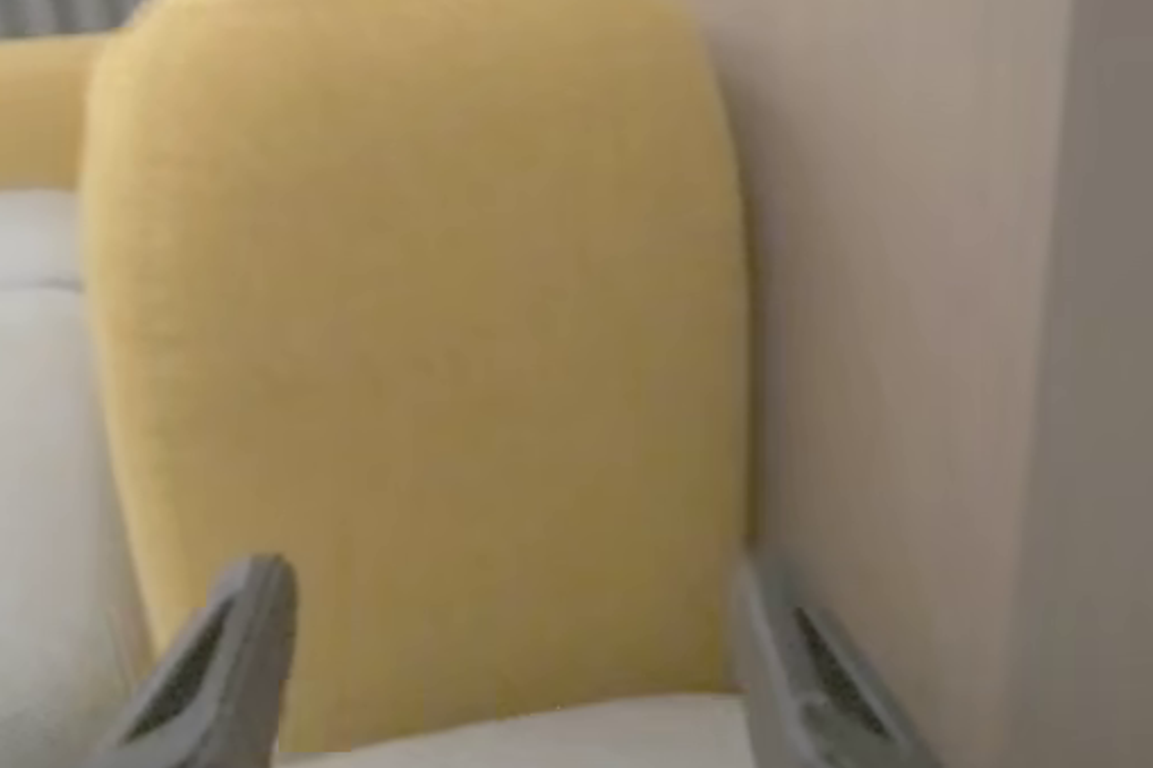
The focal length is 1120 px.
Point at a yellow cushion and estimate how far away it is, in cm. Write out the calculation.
Pixel: (411, 173)
Opposite edges: (100, 372), (745, 275)
Size in pixels = sqrt((745 - 100)^2 + (372 - 275)^2) = 652 px
Real size: about 29.5 cm
Distance = focal length * real size / size in pixels = 1120 * 29.5 / 652 = 50.7 cm
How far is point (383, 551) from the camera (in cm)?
51.8
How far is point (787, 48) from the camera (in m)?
0.496
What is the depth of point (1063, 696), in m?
0.460
